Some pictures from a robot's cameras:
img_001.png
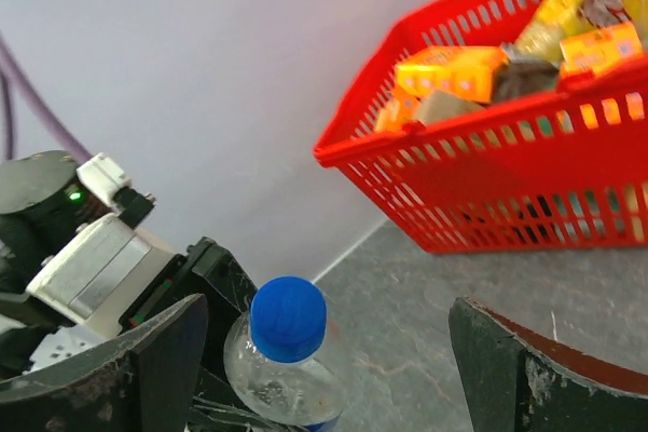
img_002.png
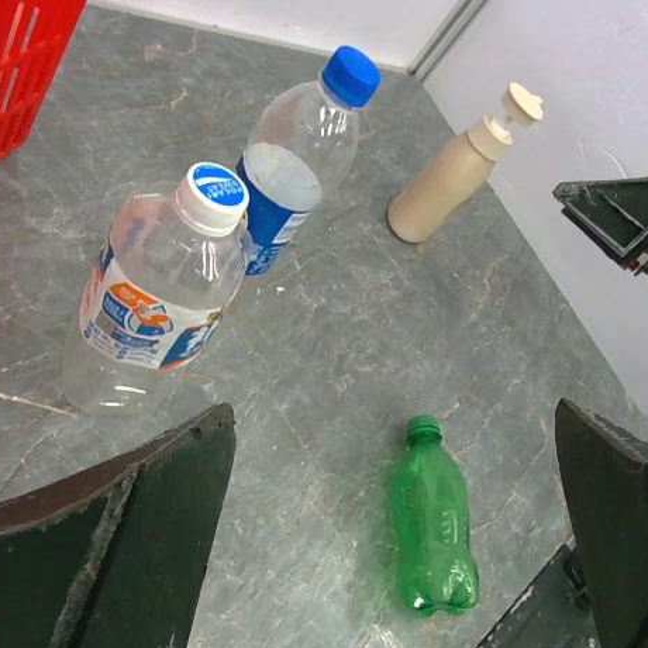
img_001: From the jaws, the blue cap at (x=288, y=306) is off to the left as seen in the photo.
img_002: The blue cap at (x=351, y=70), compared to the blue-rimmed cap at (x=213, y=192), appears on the right side in the image.
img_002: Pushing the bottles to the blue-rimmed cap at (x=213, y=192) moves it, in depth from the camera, closer
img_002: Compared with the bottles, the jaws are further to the left in the image.
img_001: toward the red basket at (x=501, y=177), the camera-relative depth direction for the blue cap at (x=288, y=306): farther
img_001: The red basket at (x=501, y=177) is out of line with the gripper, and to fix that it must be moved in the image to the left.
